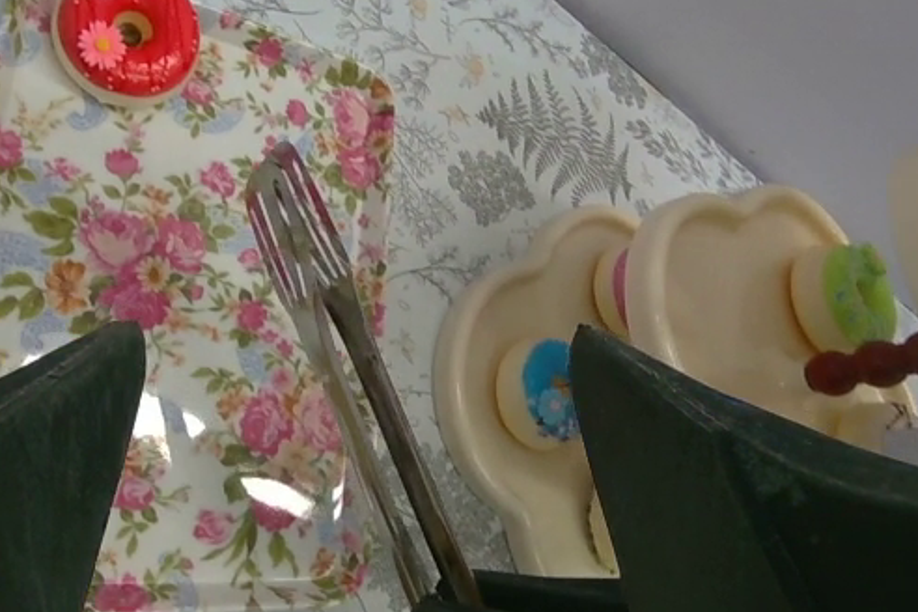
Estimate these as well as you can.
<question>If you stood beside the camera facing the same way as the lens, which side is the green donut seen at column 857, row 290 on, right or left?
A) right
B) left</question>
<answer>A)</answer>
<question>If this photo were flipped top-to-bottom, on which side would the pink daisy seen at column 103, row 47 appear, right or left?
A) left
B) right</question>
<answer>A)</answer>
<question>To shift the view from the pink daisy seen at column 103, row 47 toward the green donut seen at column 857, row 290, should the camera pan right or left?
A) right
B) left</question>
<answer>A)</answer>
